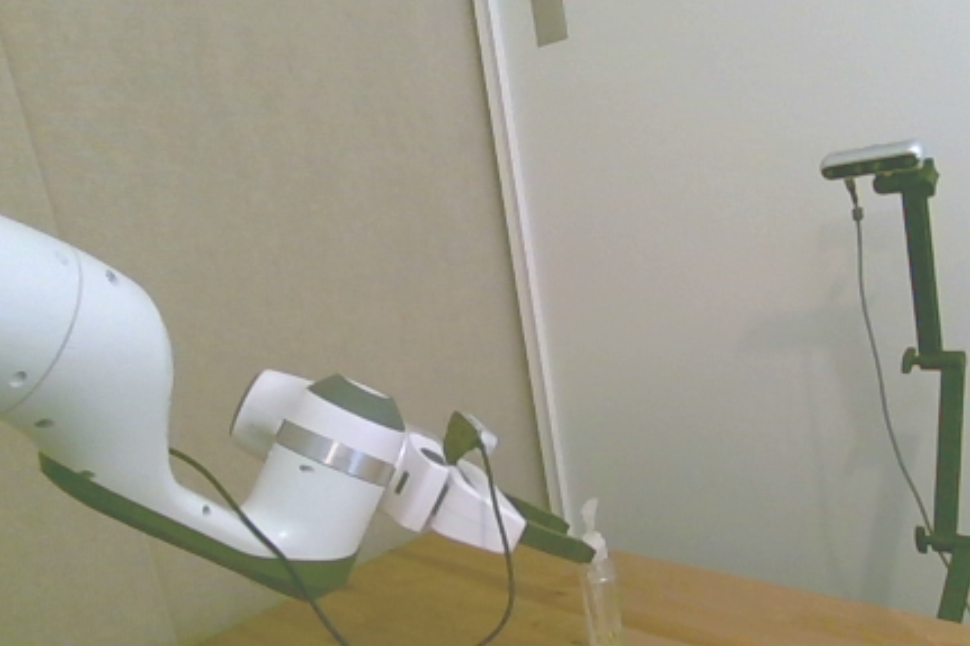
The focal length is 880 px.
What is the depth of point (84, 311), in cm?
49.8
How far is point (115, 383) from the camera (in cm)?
52.1
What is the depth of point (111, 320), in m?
0.512
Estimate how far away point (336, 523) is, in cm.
68.9
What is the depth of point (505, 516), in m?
0.775
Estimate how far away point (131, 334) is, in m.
0.523
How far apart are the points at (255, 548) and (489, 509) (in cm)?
19.9
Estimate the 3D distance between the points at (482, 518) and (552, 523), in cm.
17.7
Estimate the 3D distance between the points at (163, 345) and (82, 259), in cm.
6.6
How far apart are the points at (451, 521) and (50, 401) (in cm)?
33.8
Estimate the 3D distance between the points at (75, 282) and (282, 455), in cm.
22.2
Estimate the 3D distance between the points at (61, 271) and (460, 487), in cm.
35.8
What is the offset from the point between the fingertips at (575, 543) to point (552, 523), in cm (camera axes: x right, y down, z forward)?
-2.4, -1.8, 2.5
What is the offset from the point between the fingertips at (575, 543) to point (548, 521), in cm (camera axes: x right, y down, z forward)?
-2.9, -2.1, 2.3
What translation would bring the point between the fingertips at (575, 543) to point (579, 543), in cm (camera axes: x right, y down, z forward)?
0.5, -0.7, -4.7
